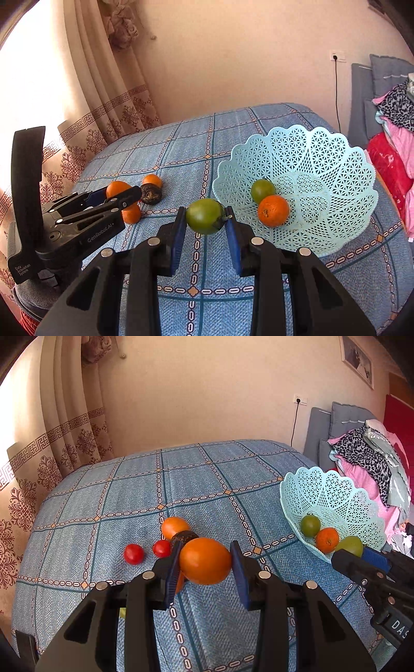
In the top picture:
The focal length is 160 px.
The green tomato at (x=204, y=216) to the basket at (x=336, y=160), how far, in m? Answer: It comes to 0.219 metres.
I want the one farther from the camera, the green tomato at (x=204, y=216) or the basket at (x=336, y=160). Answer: The farther one is the basket.
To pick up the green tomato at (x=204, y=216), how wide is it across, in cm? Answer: I'd say 2.9 centimetres.
